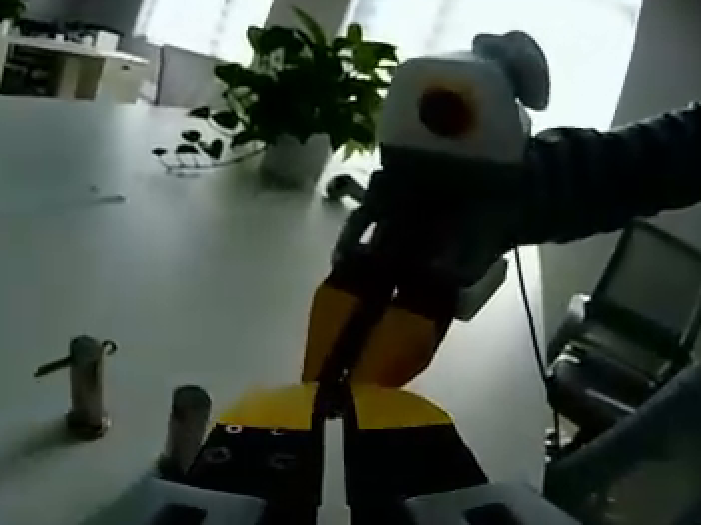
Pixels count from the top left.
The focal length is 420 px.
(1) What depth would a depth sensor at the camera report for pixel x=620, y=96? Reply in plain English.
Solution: I'd say 1.99 metres.
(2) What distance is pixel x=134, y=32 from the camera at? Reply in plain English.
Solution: 3.45 metres from the camera.
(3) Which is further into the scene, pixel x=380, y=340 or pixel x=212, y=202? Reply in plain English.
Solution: Pixel x=212, y=202, it's more distant.
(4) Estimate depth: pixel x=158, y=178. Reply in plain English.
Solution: Somewhere near 0.62 metres.
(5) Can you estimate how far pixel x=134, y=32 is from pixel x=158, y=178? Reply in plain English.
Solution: roughly 4.03 metres
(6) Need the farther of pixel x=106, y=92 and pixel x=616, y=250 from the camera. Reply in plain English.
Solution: Pixel x=106, y=92, by depth.
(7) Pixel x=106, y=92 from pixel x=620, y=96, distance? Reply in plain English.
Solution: 3.56 metres
